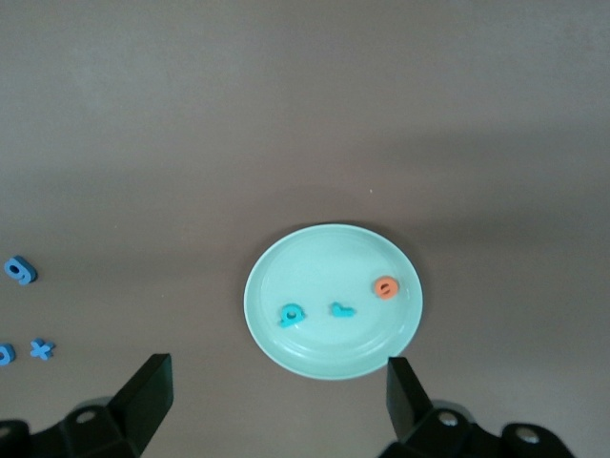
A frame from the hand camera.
Tell me the distance from the viewpoint to the point at x=394, y=198. In metres, please. Number only.
=> 0.39
Estimate the real-world distance between the point at x=563, y=303 and the point at x=92, y=272. In metres, please. Number only.
=> 0.56
Work out how far the point at x=505, y=369 is from the point at x=521, y=185. In metres, please. Number only.
=> 0.24
What distance separates the point at x=439, y=342 from the camera? In metres, please. Number only.
=> 0.45
Does the point at x=384, y=57 fall at a range of less than 0.18m from the camera?
=> no
For this image, determine the depth of the point at x=505, y=369. In metres, please. Number only.
=> 0.46
need distance the point at x=394, y=198 to the point at x=384, y=57
In metres, please. Number only.
=> 0.14
